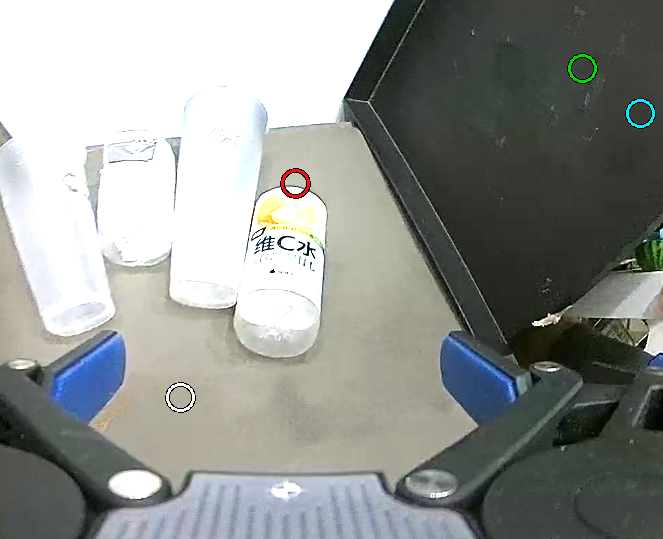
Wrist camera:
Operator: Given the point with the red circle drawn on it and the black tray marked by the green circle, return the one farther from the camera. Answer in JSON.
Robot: {"answer": "point with the red circle drawn on it"}
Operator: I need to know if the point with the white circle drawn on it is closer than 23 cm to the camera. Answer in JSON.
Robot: {"answer": false}
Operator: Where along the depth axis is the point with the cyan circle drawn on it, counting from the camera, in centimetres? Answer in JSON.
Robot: {"answer_cm": 30.3}
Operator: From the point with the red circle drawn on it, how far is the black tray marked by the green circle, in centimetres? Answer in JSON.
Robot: {"answer_cm": 29.2}
